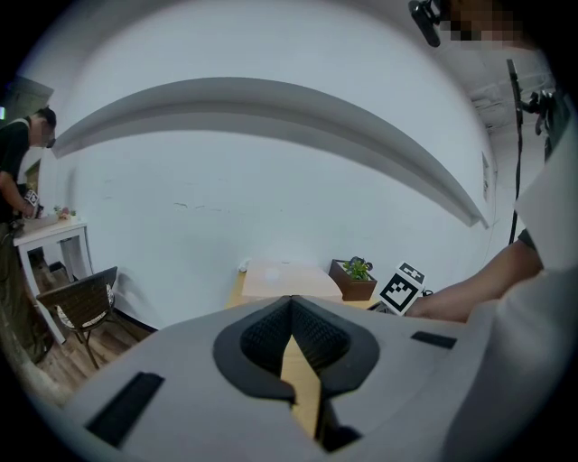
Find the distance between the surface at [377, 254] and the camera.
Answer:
Around 68.3 cm
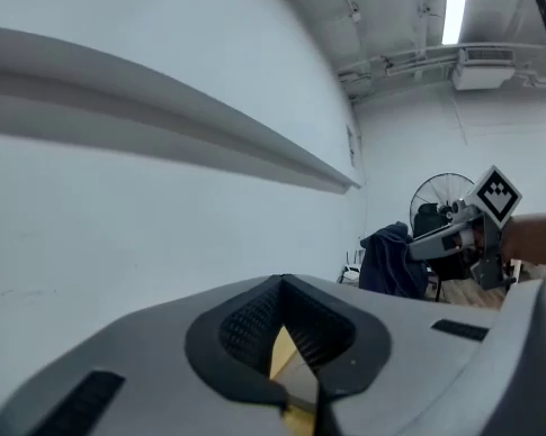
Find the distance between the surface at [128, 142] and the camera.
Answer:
Around 32.6 cm
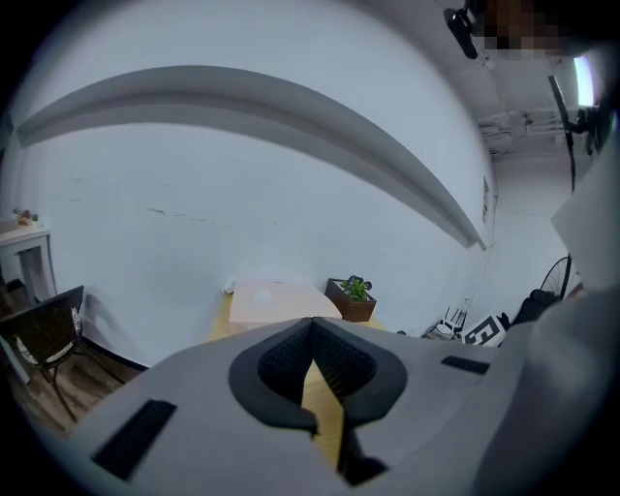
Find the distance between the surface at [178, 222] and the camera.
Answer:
Around 41.9 cm
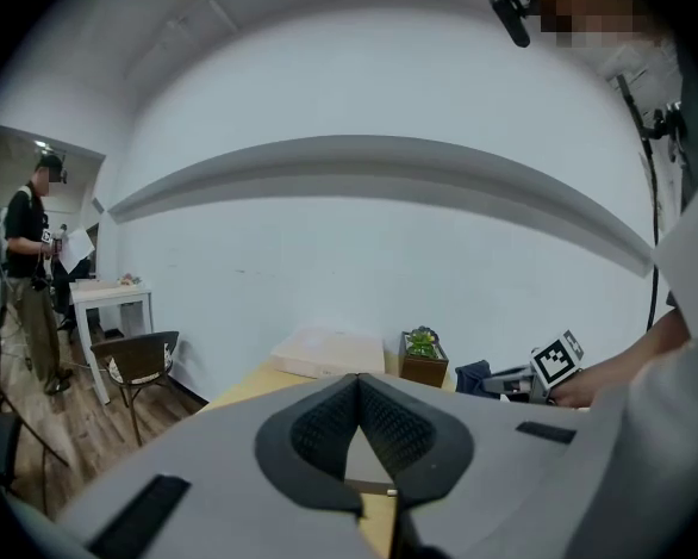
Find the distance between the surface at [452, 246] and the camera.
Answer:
Around 58.6 cm
